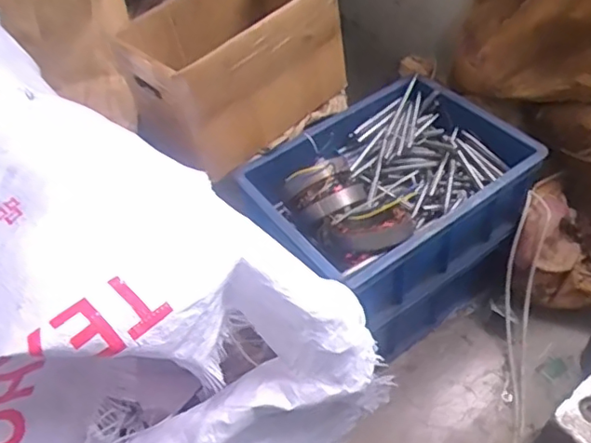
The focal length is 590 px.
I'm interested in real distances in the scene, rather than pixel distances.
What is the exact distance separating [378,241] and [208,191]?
0.835ft

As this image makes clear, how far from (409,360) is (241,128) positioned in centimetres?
49.9

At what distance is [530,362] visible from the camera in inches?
38.44

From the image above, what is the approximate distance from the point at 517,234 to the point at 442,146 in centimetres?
19.3

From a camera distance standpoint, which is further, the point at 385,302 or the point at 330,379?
the point at 385,302

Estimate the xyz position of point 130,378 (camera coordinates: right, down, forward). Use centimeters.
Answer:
(-17.6, 16.8, 62.6)

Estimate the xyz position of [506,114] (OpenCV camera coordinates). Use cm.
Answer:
(39.8, -20.1, 110.5)

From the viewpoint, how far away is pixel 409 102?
104.8 cm

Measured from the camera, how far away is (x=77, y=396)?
58.7 cm

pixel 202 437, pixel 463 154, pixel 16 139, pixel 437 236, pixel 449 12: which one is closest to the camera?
pixel 202 437

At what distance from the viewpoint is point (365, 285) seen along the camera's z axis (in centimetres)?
78.7

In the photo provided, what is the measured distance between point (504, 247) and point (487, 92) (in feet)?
0.980

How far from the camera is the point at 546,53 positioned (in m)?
0.983

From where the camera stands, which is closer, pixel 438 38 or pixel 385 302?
pixel 385 302

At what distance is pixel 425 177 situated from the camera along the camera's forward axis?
980 mm

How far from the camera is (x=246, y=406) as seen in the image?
638 millimetres

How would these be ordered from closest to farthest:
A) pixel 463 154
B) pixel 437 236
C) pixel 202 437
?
pixel 202 437, pixel 437 236, pixel 463 154

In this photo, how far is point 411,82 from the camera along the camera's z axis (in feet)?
3.543

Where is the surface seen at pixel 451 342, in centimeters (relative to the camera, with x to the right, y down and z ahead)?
(26.8, 20.8, 100.5)

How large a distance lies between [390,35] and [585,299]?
2.987 feet

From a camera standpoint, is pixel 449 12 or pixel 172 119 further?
pixel 449 12

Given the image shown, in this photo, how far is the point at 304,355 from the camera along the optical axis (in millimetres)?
641

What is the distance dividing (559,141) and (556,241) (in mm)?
172
